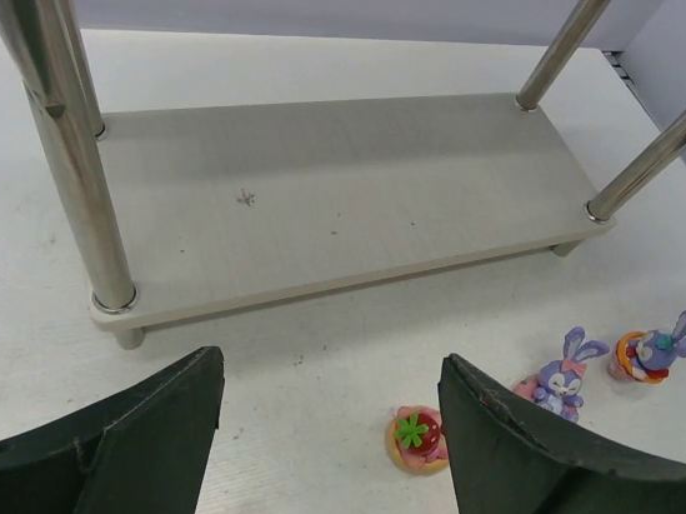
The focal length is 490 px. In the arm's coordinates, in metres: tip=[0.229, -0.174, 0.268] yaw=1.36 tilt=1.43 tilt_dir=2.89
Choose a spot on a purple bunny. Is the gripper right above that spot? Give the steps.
Purple bunny: pixel (652, 353)
Where the gripper would land: (254, 499)
Gap right in the image ≈ 0.329 m
Gap up in the image ≈ 0.125 m
Image right, in the arm's axes = (cos(yaw), sin(yaw)) = (cos(1.36), sin(1.36)) = (0.209, 0.978)
Image up, in the arm's axes = (-sin(yaw), cos(yaw)) = (-0.978, 0.209)
Move = gap right × image right + gap up × image up = 0.329 × (0.209, 0.978) + 0.125 × (-0.978, 0.209) = (-0.053, 0.348) m
New position = tip + move = (0.229, -0.174) + (-0.053, 0.348) = (0.176, 0.174) m
Distance to move = √((-0.053)² + 0.348²) = 0.352 m
Lined up (within 0.02 m)? 0.352 ≥ 0.02, so no
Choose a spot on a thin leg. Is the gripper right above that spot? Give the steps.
Thin leg: pixel (30, 24)
Where the gripper would land: (254, 499)
Gap right in the image ≈ -0.111 m
Gap up in the image ≈ 0.102 m
Image right, in the arm's axes = (cos(yaw), sin(yaw)) = (cos(1.36), sin(1.36)) = (0.209, 0.978)
Image up, in the arm's axes = (-sin(yaw), cos(yaw)) = (-0.978, 0.209)
Move = gap right × image right + gap up × image up = -0.111 × (0.209, 0.978) + 0.102 × (-0.978, 0.209) = (-0.123, -0.087) m
New position = tip + move = (0.229, -0.174) + (-0.123, -0.087) = (0.106, -0.261) m
Distance to move = √((-0.123)² + (-0.087)²) = 0.151 m
Lined up (within 0.02 m)? 0.151 ≥ 0.02, so no
